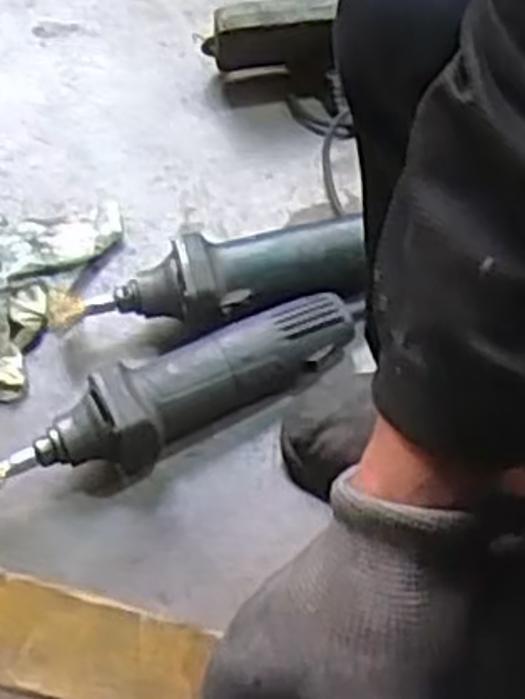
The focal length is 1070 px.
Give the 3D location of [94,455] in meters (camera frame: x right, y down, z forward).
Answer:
(-0.119, 0.073, 0.776)

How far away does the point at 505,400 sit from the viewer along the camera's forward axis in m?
0.35

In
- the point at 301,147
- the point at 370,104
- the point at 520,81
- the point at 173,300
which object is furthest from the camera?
the point at 301,147

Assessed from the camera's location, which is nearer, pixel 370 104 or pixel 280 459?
pixel 370 104

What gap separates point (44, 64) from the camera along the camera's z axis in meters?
1.03

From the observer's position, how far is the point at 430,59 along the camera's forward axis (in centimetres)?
42.6

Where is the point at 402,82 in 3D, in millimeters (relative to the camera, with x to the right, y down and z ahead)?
(59, -112, 438)

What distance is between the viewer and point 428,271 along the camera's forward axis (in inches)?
13.93

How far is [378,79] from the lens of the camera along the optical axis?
44.1cm

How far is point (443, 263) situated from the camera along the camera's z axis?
351 mm

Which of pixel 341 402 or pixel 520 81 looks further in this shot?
pixel 341 402

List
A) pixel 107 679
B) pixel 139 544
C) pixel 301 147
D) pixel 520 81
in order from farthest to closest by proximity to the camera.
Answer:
pixel 301 147 → pixel 139 544 → pixel 107 679 → pixel 520 81

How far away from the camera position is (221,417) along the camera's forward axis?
807 mm

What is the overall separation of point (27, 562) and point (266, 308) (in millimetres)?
248

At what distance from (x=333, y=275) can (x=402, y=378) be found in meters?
0.47

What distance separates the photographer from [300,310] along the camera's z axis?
0.82 meters

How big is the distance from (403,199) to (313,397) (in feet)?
1.41

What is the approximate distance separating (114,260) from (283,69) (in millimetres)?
261

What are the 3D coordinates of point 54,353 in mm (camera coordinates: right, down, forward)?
(-165, 2, 860)

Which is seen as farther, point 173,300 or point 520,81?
point 173,300

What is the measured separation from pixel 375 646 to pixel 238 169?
0.63m

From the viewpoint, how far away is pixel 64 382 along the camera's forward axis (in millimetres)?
853
